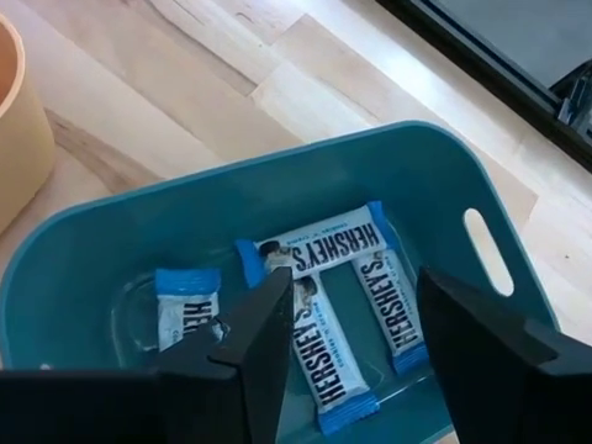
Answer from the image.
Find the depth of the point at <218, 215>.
It's 194 mm away.
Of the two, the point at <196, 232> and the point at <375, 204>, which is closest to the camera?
The point at <196, 232> is in front.
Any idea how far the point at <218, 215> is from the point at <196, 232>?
Best guess: 17 mm.
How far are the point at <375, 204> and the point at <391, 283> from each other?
About 49 mm apart.
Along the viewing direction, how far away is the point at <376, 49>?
298 mm.
